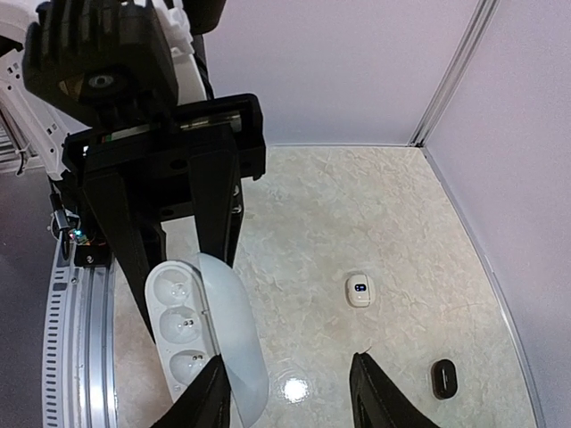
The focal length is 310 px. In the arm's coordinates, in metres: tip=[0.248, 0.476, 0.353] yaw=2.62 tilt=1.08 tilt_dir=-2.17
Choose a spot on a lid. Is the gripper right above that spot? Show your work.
Lid: at (236, 334)
Going straight down, the gripper lands at: (254, 399)
Offset right in the image ~ -0.018 m
Offset up in the image ~ 0.009 m
Image right, in the arm's axes = (cos(yaw), sin(yaw)) = (cos(2.62), sin(2.62)) = (-0.867, 0.498)
Image up, in the arm's axes = (-sin(yaw), cos(yaw)) = (-0.498, -0.867)
Move = offset right * image right + offset up * image up = -0.018 * (-0.867, 0.498) + 0.009 * (-0.498, -0.867) = (0.011, -0.017) m
Target = tip + move = (0.248, 0.476) + (0.011, -0.017) = (0.259, 0.459) m
Length of the move = sqrt(0.011**2 + (-0.017)**2) = 0.02025 m
Lined up (within 0.02 m)? 0.02025 >= 0.02, so no
